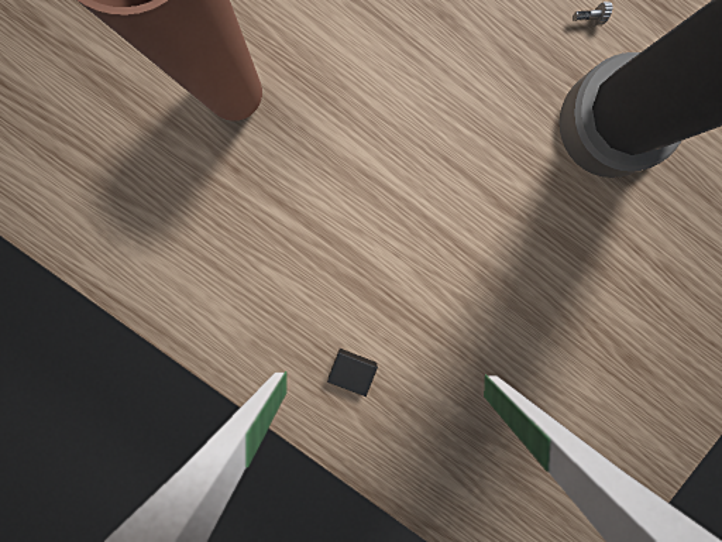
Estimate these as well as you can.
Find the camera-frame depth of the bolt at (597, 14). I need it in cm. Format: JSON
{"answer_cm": 22.9}
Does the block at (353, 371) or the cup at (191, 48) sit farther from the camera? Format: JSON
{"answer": "block"}
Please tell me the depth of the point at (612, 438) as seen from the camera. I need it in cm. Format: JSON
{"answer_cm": 25.0}
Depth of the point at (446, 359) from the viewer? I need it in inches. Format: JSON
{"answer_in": 9.6}
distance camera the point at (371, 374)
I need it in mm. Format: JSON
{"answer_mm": 230}
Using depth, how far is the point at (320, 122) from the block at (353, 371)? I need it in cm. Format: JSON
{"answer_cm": 20.2}
